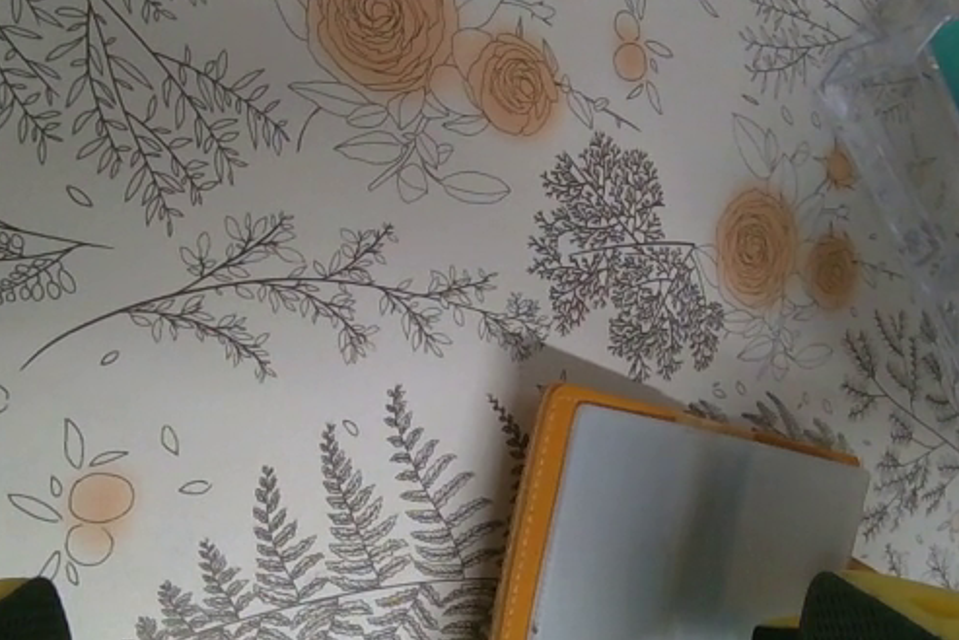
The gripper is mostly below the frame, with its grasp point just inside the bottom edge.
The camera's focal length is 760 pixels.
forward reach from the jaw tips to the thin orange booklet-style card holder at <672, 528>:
0.11 m
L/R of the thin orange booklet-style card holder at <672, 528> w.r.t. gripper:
right
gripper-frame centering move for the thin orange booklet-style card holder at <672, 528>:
0.07 m right, then 0.08 m down
